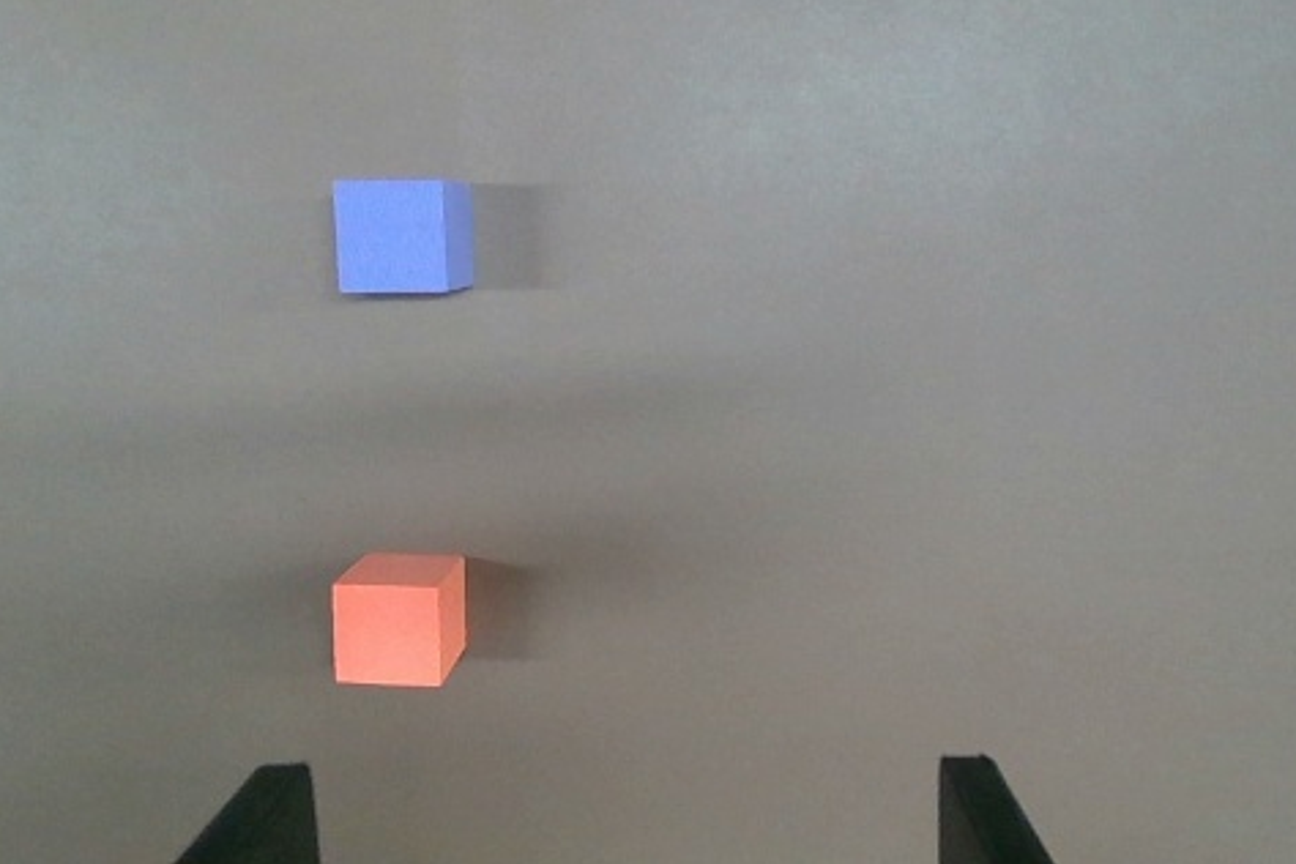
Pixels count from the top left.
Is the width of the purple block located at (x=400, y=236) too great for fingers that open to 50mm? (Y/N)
Y

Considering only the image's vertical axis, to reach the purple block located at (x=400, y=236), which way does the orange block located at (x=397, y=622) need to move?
up

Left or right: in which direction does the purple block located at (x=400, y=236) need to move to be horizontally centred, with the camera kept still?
right

